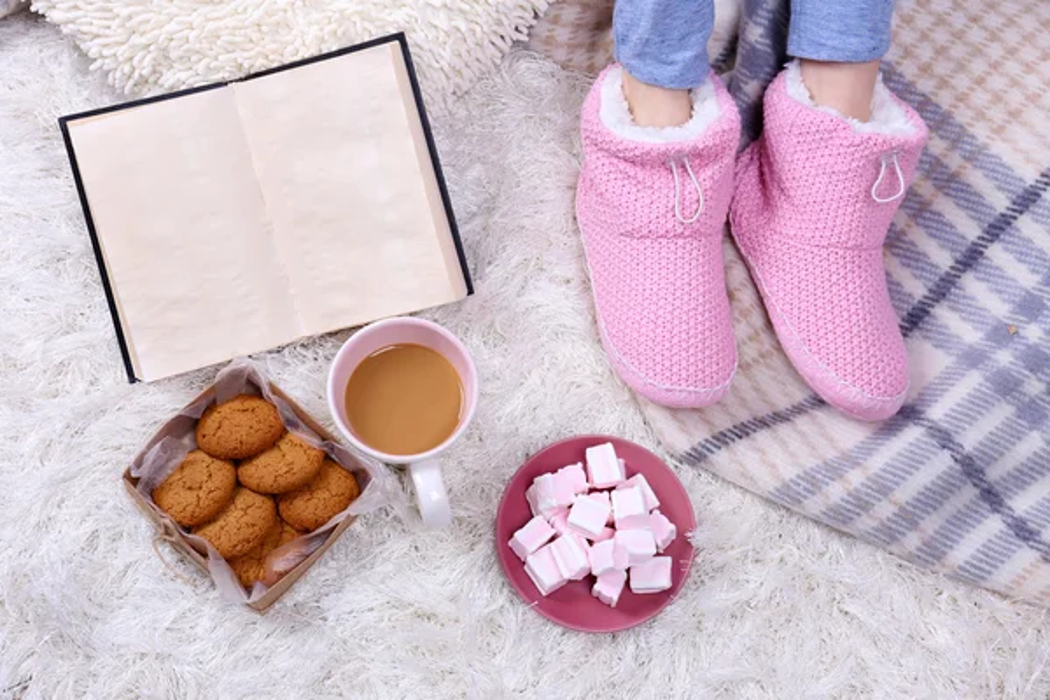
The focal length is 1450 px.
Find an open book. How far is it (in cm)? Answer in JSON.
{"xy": [266, 207], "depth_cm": 103.7}
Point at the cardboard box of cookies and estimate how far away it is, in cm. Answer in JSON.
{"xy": [249, 487], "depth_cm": 97.4}
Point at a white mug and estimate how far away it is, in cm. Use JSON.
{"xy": [424, 459], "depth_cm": 96.1}
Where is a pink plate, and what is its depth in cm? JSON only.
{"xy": [580, 592], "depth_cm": 102.4}
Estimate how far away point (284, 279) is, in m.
1.042
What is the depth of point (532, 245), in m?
1.086
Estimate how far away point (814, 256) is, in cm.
103.7
